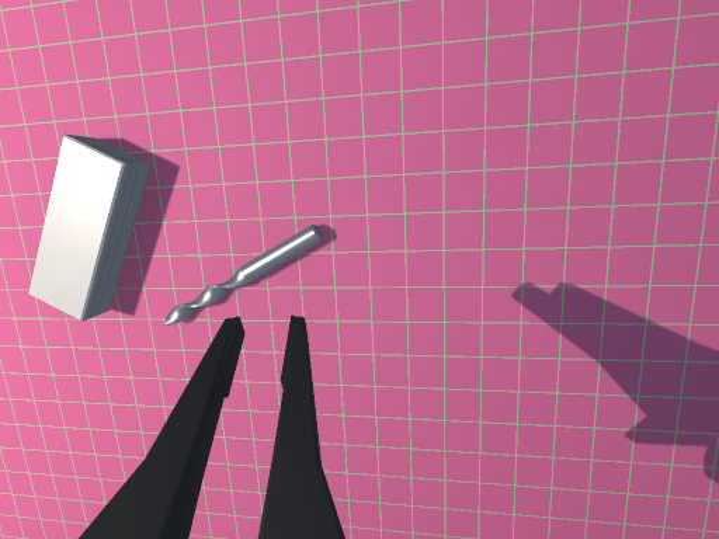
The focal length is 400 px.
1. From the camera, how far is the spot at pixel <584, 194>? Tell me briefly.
0.219 metres, roughly.
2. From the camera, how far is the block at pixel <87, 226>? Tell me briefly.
0.244 metres, roughly.
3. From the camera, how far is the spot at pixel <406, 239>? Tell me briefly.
0.240 metres, roughly.
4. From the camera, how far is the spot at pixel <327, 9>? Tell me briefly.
0.220 metres, roughly.
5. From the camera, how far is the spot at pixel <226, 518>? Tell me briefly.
0.308 metres, roughly.
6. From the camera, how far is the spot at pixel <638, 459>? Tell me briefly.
0.246 metres, roughly.
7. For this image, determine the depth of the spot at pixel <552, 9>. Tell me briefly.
Close to 0.203 metres.
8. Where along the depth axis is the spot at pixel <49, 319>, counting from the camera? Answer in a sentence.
I'd estimate 0.295 metres.
